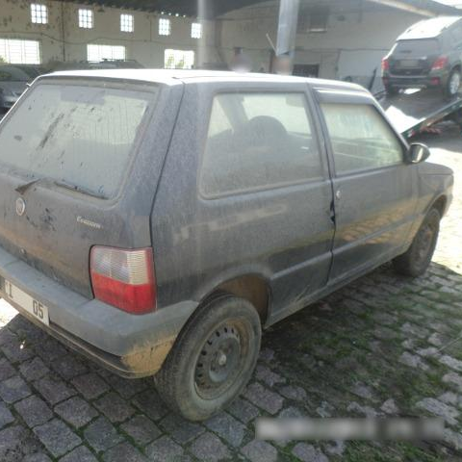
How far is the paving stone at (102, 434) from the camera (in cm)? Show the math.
Opposite edges: (93, 421), (110, 447)
Physical span ≈ 16.4 cm
Span in pixels = √((110 − 93)² + (447 − 421)²) = 31 px
Focal length ≈ 460 px
Distance from the camera = focal length × physical span / span in pixels = 460 × 16.4 / 31 = 243.4 cm
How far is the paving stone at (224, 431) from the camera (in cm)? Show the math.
Opposite edges: (208, 421), (240, 444)
Physical span ≈ 21.8 cm
Span in pixels = √((240 − 208)² + (444 − 421)²) = 39 px
Distance from the camera = focal length × physical span / span in pixels = 460 × 21.8 / 39 = 257.1 cm
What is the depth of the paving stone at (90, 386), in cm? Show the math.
Opposite edges: (81, 375), (96, 398)
Physical span ≈ 16.7 cm
Span in pixels = √((96 − 81)² + (398 − 375)²) = 27 px
Distance from the camera = focal length × physical span / span in pixels = 460 × 16.7 / 27 = 284.5 cm
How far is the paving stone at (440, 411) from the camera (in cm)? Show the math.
Opposite edges: (417, 401), (457, 422)
Physical span ≈ 26.2 cm
Span in pixels = √((457 − 417)² + (422 − 401)²) = 45 px
Distance from the camera = focal length × physical span / span in pixels = 460 × 26.2 / 45 = 267.8 cm
